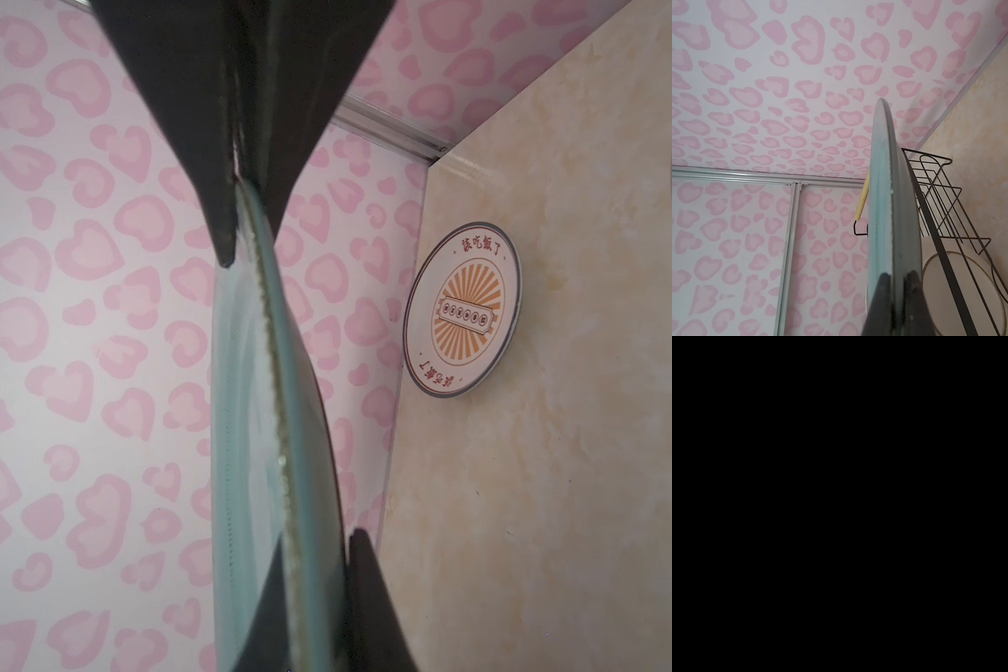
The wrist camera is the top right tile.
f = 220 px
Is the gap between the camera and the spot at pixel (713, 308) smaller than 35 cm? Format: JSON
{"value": false}
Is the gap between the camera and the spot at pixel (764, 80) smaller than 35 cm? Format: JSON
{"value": false}
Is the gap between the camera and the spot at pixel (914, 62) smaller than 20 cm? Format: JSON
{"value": false}
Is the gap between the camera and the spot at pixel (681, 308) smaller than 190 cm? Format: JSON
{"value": true}
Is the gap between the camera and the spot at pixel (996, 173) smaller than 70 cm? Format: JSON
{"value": true}
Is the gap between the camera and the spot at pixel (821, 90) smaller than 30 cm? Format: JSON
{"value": false}
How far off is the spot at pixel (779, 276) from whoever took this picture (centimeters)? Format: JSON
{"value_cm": 85.6}
